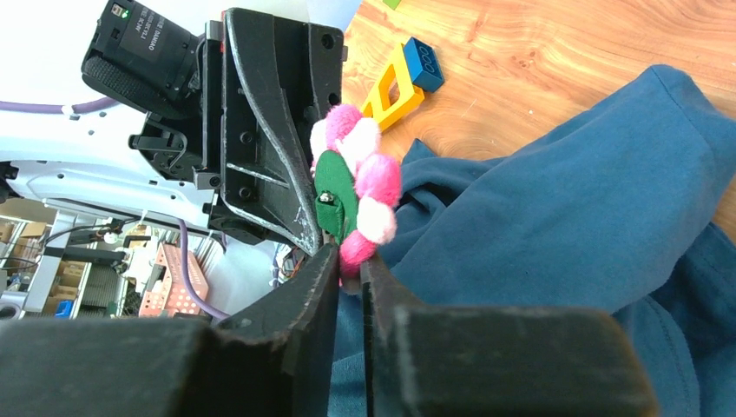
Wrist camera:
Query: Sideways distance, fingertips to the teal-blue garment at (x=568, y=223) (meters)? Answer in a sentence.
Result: Laterally, the teal-blue garment at (x=568, y=223) lies away from the gripper tips by 0.101 meters to the right.
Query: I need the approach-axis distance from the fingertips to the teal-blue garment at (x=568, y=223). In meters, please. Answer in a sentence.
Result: The forward distance from the fingertips along the tool axis to the teal-blue garment at (x=568, y=223) is 0.022 meters.
